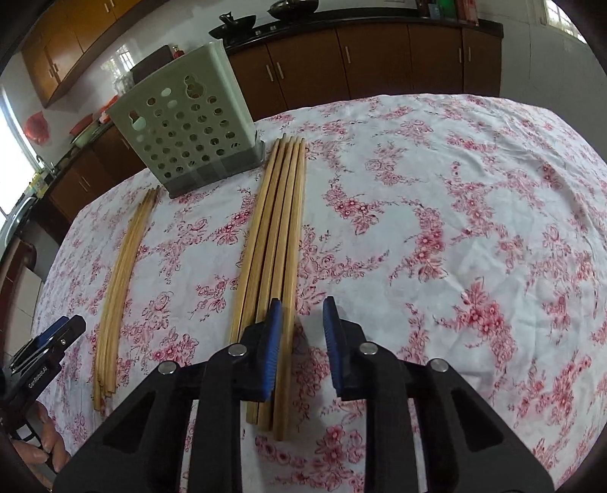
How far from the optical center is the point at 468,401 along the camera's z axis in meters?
0.05

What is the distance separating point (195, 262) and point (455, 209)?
20.1 cm

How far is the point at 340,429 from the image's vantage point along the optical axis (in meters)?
0.09

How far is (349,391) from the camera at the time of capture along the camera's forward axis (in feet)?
0.21

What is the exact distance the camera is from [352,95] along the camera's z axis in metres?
1.11

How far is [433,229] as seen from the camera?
0.452 ft

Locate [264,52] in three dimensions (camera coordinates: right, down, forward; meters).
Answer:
(-0.198, -0.996, 0.888)

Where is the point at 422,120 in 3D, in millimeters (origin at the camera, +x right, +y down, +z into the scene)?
(142, -150, 224)

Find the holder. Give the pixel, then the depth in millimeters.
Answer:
[185,125], 179 millimeters

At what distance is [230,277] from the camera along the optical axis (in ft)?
0.51

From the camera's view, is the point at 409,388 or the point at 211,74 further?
the point at 211,74

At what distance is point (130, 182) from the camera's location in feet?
1.11

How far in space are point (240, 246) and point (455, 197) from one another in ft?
0.55

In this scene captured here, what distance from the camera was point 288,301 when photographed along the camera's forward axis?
5.15 inches

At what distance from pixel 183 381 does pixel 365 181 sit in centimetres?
17.9

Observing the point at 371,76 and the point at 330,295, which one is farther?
the point at 371,76

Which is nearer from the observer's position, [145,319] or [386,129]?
[145,319]

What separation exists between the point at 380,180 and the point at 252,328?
0.484ft
